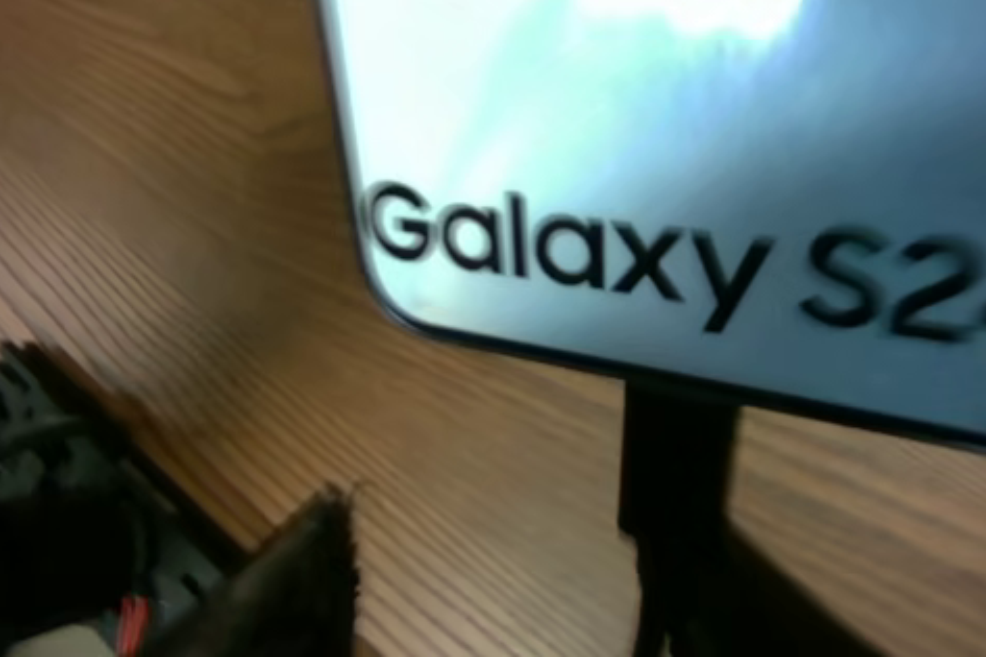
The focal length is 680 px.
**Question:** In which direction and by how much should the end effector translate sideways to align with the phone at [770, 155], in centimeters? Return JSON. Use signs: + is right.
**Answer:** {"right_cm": 2.0}

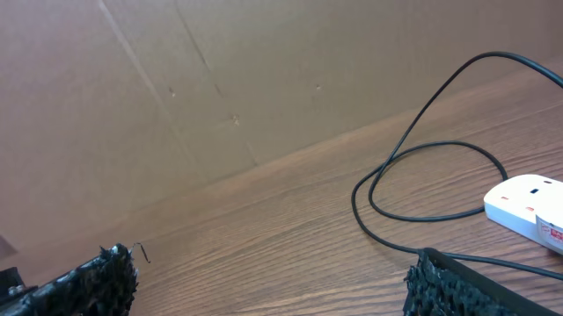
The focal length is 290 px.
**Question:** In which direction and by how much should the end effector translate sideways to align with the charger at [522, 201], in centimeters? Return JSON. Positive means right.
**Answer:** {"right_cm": 22.8}

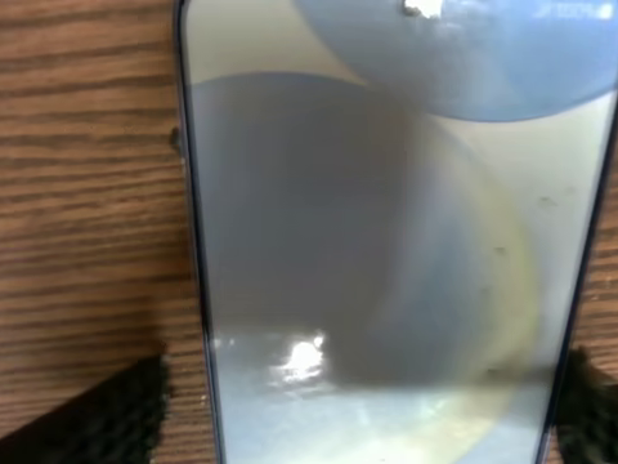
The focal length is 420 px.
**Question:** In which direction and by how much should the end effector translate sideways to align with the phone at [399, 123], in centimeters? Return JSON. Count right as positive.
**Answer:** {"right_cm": 1.1}

